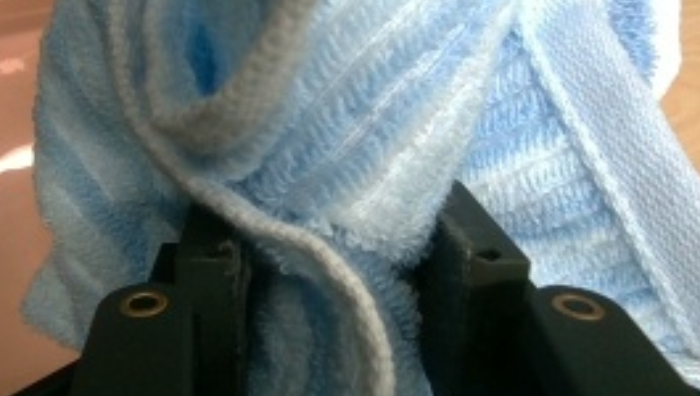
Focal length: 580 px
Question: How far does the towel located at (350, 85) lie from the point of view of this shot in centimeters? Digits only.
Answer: 8.1

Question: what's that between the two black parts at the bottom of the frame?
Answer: a light blue cloth

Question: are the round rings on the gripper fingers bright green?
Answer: No, the rings are a brassy gold-brown color.

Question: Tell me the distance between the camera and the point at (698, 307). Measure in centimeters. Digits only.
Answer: 10.4

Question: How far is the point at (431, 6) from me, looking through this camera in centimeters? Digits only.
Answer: 8.6

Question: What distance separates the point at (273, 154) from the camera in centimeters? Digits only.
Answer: 8.2

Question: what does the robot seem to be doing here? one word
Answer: grasping

